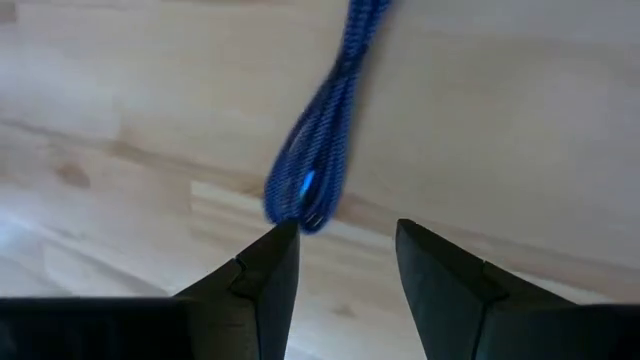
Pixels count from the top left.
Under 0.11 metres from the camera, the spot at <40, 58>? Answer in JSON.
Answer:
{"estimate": false}
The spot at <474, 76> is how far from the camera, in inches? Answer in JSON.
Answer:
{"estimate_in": 5}
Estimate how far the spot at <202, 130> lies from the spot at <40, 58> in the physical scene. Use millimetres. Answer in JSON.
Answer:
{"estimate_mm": 149}
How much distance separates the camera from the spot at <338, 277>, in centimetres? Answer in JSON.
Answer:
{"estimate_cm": 18}
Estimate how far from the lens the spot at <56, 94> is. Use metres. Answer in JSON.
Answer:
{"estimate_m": 0.23}
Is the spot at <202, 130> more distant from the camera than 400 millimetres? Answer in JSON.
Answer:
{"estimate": false}
